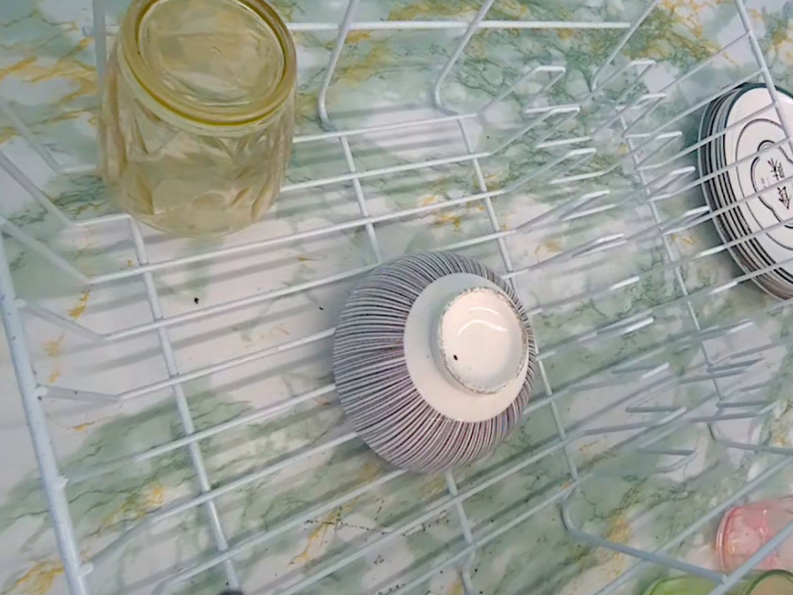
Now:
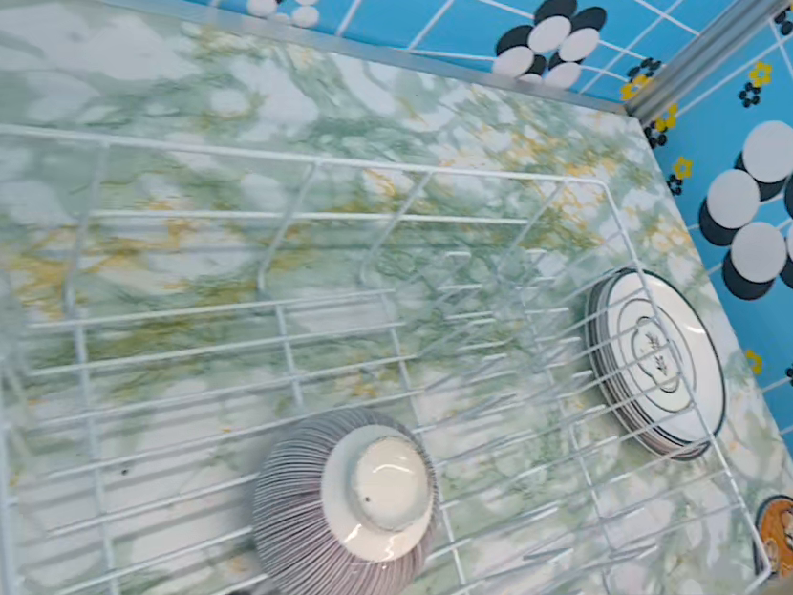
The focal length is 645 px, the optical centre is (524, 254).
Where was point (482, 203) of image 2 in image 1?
[581, 3]
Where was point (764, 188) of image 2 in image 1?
out of view
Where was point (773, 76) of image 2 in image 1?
out of view
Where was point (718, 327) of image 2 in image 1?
out of view
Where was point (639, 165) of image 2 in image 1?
out of view
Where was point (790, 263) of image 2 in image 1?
out of view
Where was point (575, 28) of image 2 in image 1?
out of view
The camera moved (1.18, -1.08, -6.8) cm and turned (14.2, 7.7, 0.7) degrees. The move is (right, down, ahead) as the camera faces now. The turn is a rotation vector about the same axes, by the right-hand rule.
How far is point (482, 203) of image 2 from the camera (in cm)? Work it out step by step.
In image 1: (581, 3)
Lens distortion: small, but non-square pixels can throw off triangulation
Estimated depth ≈ 65.0 cm
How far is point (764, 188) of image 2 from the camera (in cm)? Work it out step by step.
In image 1: out of view, so can't triangulate
Estimated depth ≈ 88.1 cm
